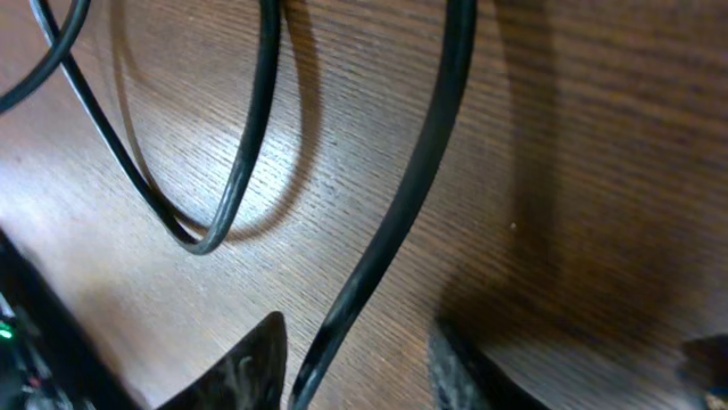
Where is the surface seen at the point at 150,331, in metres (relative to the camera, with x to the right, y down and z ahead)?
(-0.130, 0.079, 0.227)

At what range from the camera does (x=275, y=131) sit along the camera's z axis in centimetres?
11.8

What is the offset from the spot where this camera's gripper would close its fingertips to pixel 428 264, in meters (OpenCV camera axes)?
(0.018, -0.019, 0.002)

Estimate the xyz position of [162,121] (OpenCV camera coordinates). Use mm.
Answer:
(-85, -35, 158)

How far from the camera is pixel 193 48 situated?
13.2 centimetres

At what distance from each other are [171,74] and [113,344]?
0.240 meters

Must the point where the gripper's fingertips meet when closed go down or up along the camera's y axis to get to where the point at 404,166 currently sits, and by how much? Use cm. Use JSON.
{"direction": "up", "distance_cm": 4.4}

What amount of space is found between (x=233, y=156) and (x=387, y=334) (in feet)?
0.267

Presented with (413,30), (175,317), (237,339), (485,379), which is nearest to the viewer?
(485,379)

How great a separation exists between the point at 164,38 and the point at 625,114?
0.502ft

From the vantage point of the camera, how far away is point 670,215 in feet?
0.211

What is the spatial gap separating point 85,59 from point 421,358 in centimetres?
21.4

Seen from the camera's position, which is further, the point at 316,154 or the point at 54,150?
the point at 54,150

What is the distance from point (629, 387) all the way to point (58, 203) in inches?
13.69

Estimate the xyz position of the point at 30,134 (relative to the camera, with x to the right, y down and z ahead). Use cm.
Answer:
(-24.7, -5.1, 27.3)

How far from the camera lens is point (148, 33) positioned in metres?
0.148

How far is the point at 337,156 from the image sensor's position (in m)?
0.105

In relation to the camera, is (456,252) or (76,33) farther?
(76,33)

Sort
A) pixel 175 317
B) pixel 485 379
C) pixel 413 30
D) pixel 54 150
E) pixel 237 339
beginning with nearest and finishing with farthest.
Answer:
pixel 485 379 < pixel 413 30 < pixel 237 339 < pixel 175 317 < pixel 54 150

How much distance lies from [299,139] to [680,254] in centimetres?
9.4

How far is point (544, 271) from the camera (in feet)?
0.261

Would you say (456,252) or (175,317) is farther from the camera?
(175,317)

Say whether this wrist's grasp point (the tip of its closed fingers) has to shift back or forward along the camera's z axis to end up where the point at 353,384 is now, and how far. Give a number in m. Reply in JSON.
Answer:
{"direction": "forward", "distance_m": 0.031}

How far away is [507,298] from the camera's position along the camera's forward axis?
8.6 cm

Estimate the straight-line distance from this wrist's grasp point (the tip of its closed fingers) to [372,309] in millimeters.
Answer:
18

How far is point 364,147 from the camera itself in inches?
3.91

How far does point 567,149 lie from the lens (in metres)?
0.071
